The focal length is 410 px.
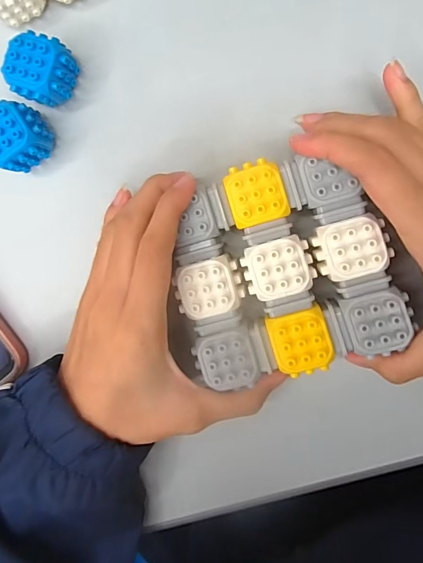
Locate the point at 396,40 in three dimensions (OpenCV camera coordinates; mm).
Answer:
(108, -141, 224)

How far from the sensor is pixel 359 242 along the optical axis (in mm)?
209

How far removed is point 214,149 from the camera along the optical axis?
24.4cm

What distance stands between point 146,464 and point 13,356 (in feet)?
0.356

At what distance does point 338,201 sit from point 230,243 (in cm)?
7.1

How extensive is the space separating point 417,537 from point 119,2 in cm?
36.4

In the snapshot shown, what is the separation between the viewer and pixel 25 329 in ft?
0.890

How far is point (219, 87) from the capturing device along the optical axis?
0.240 m

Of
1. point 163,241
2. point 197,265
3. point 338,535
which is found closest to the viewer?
point 163,241

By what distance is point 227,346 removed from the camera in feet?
0.733

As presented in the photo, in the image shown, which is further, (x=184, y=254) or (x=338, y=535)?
(x=338, y=535)

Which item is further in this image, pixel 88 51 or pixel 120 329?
pixel 88 51

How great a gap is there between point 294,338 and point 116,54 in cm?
20.3

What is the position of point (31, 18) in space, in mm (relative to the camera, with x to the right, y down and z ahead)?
(-114, -166, 232)

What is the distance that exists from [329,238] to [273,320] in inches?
2.07

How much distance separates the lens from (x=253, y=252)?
21.9cm

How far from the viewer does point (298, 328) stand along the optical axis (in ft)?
0.715

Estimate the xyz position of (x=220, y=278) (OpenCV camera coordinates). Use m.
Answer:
(0.004, -0.002, 0.220)

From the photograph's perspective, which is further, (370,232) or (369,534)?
(369,534)

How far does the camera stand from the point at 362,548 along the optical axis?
0.249 metres

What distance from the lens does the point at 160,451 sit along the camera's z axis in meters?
0.276

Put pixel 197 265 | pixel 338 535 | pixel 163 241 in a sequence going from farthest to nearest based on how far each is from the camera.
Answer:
1. pixel 338 535
2. pixel 197 265
3. pixel 163 241

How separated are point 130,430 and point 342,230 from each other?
0.498ft
